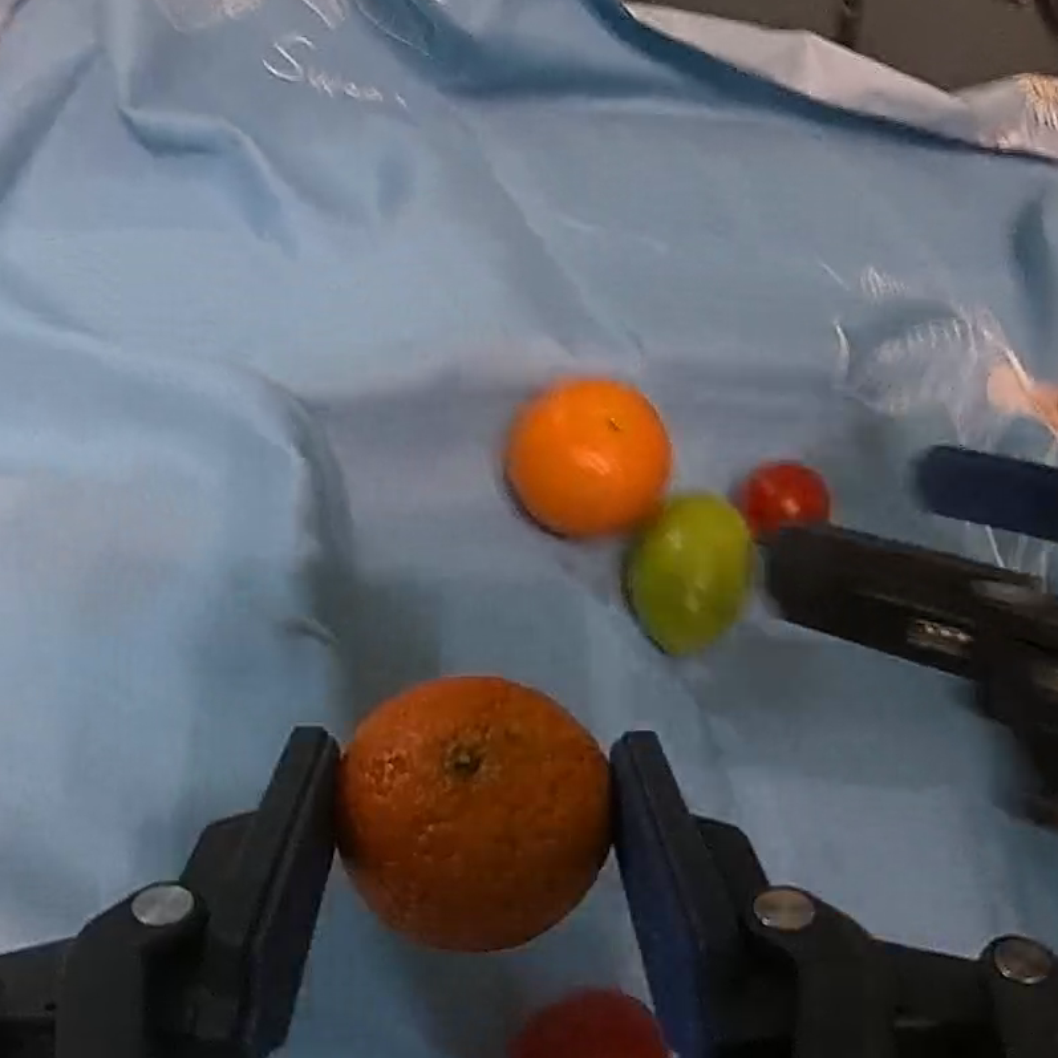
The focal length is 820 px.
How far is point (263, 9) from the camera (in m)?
0.35
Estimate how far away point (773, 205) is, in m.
0.38
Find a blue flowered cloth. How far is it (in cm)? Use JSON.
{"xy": [65, 455], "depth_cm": 20.0}
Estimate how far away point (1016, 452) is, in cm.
25.9
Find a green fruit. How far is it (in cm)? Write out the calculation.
Location: (692, 570)
Edge pixels: (643, 630), (740, 515)
Size in the image = sqrt((740 - 643)**2 + (630 - 515)**2) = 150 px
Real size ~ 4.0 cm
Depth = focal length * real size / size in the image = 820 * 4.0 / 150 = 21.9 cm
